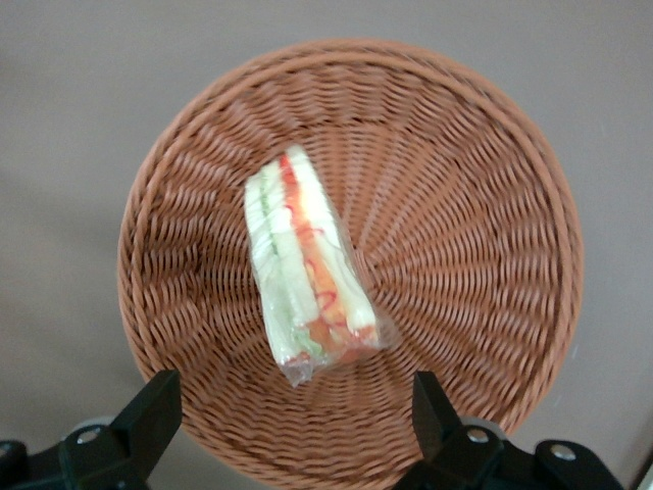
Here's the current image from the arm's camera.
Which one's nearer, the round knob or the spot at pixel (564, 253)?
no round knob in view
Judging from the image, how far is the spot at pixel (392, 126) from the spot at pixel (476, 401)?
20.3 cm
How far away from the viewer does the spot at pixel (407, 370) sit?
30.0 cm
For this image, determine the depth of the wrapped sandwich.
19.1 cm
